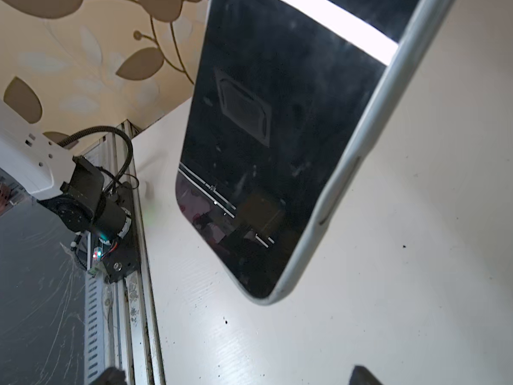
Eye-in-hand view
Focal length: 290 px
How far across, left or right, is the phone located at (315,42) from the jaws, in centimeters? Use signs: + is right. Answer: +2.3
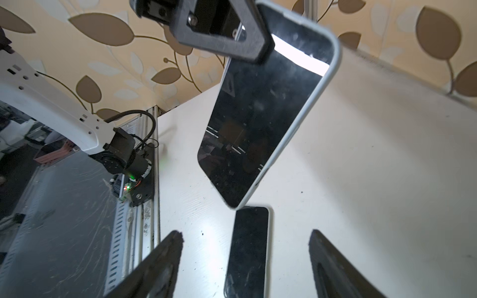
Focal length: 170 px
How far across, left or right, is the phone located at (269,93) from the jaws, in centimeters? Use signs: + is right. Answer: +1.9
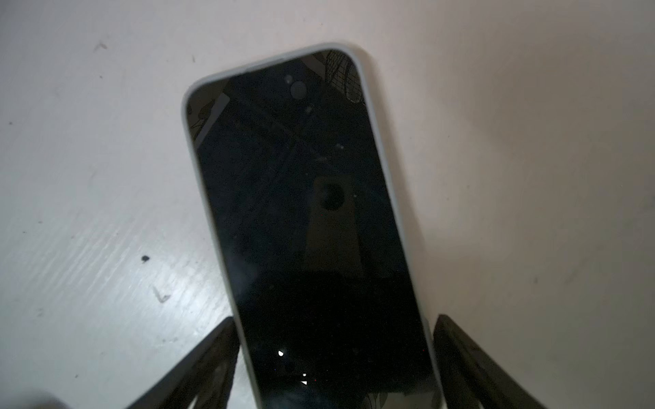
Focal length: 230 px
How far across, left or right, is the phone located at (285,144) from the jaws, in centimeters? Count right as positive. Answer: -1.9
